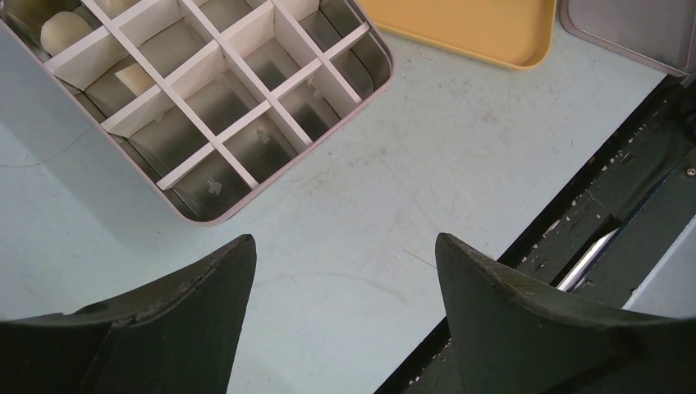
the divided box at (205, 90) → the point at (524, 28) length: 0.30 metres.
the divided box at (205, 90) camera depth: 0.27 metres.
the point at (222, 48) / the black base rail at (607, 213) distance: 0.39 metres.
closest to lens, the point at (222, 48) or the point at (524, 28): The point at (222, 48).
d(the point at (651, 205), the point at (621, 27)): 0.19 metres.
